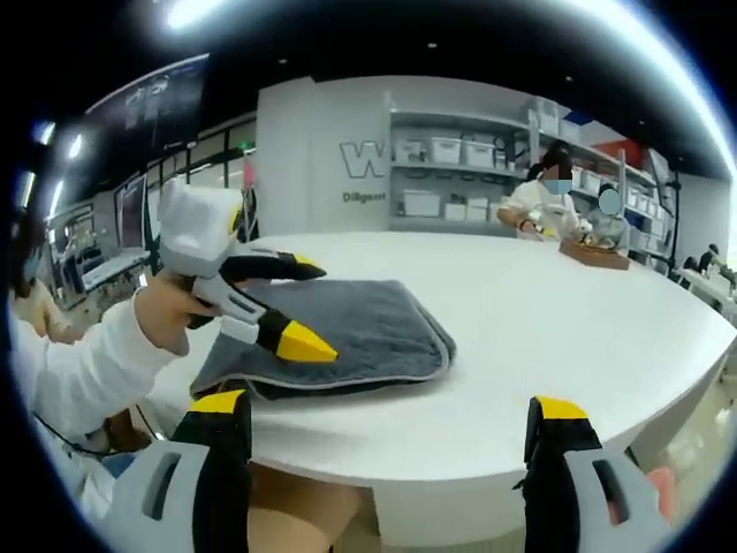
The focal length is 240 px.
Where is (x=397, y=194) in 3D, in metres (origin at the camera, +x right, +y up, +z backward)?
(0.190, 1.101, -2.724)

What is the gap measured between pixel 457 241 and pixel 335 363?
918mm

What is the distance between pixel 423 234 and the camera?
3.966ft

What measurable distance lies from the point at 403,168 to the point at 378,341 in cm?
270.4

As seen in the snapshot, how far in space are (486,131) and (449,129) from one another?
0.453 metres

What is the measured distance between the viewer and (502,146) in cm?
237.6

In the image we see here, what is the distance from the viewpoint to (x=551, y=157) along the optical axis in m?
1.101

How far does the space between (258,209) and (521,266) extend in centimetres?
295.4

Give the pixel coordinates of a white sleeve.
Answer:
(88,375)

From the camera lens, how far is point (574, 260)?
2.661 feet

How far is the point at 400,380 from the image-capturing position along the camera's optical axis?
0.253m

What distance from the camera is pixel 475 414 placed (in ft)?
0.708

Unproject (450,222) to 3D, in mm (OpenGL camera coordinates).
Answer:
(717, 672, -2405)

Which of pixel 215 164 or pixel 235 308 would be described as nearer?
pixel 235 308

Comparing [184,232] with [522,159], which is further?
[522,159]

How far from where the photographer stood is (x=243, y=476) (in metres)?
0.056

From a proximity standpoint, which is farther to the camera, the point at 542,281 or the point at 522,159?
the point at 522,159

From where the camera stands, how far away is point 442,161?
1989mm
